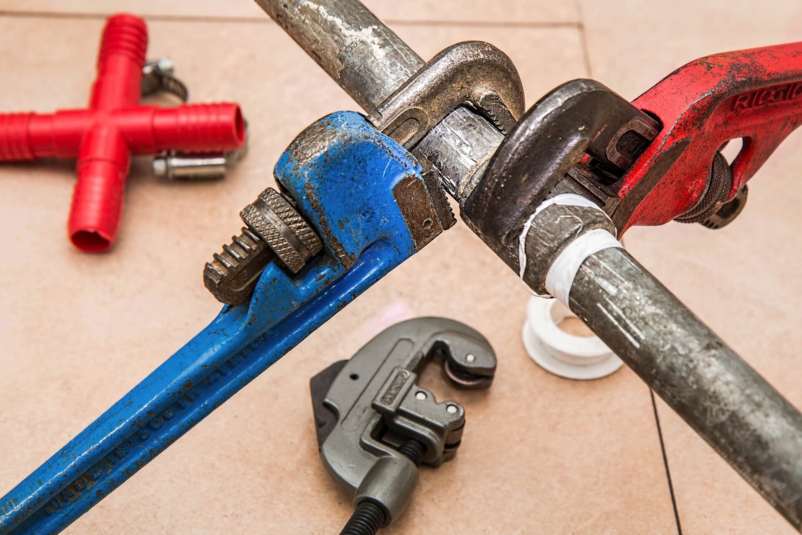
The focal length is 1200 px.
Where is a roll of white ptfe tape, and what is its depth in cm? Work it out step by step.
Pixel: (564, 344)
Edge pixels: (526, 314), (606, 375)
Size in pixels = √((606 - 526)² + (375 - 314)²) = 101 px
Actual size ≈ 4.6 cm
Depth = focal length · actual size / size in pixels = 1200 · 4.6 / 101 = 54.7 cm
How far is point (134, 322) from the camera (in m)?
0.558
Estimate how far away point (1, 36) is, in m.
0.684
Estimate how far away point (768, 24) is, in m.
0.740
